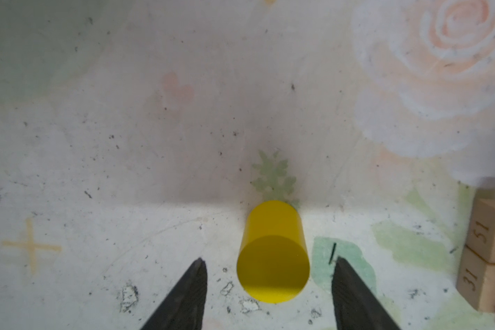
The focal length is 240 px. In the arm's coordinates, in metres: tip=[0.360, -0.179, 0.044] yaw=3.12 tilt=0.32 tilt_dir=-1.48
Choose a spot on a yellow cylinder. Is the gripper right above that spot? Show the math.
Yellow cylinder: at (272, 254)
Going straight down, the gripper lands at: (268, 274)
Offset right in the picture: about 0.001 m
Offset up in the picture: about 0.009 m
Picture right, in the arm's axes = (cos(yaw), sin(yaw)) = (cos(3.12), sin(3.12)) = (-1.000, 0.022)
Picture up, in the arm's axes = (-sin(yaw), cos(yaw)) = (-0.022, -1.000)
Move = offset right * picture right + offset up * picture up = 0.001 * (-1.000, 0.022) + 0.009 * (-0.022, -1.000) = (-0.001, -0.009) m
Target = tip + move = (0.360, -0.179) + (-0.001, -0.009) = (0.359, -0.188) m
Distance to move = sqrt((-0.001)^2 + (-0.009)^2) = 0.009 m
Lined up (within 0.02 m)? 0.009 < 0.02, so yes
